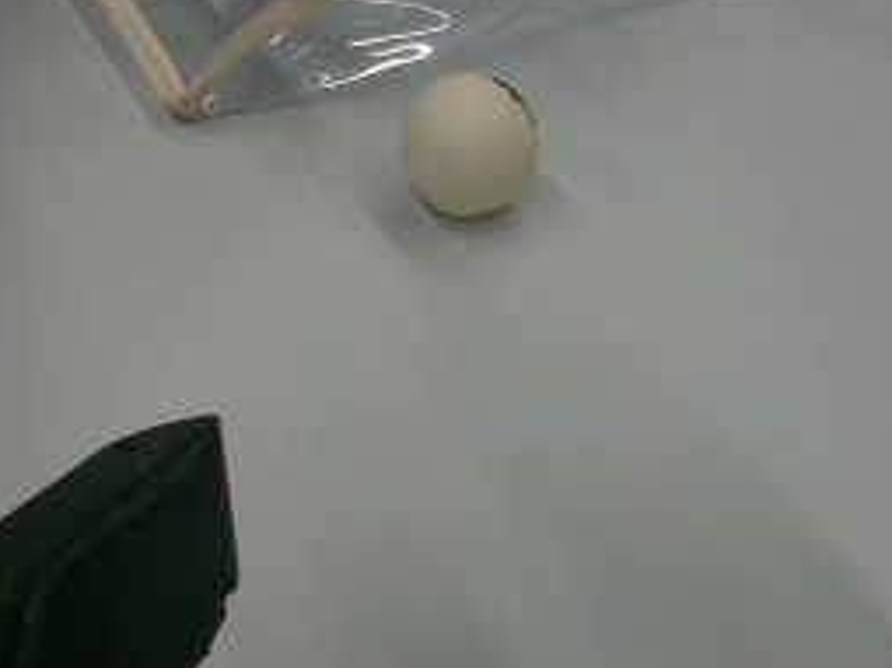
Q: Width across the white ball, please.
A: About 3.7 centimeters
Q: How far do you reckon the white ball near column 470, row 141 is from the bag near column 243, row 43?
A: About 8.6 centimeters
